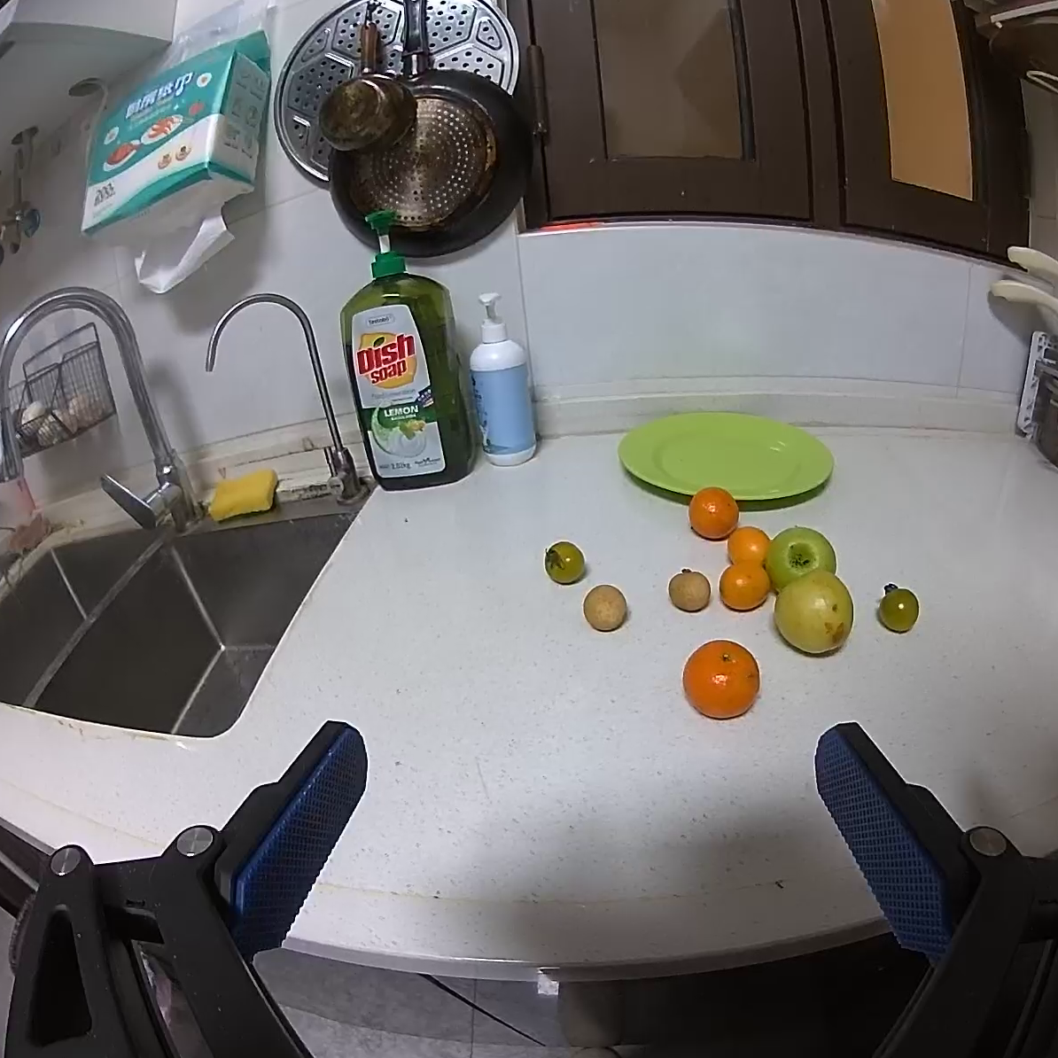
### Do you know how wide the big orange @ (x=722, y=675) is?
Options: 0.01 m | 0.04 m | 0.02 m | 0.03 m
0.04 m

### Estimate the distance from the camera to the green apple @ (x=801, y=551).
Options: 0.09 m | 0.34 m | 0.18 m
0.34 m

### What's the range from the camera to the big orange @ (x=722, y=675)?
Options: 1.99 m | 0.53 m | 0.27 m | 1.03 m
0.27 m

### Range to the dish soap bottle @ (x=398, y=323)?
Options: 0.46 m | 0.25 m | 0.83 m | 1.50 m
0.46 m

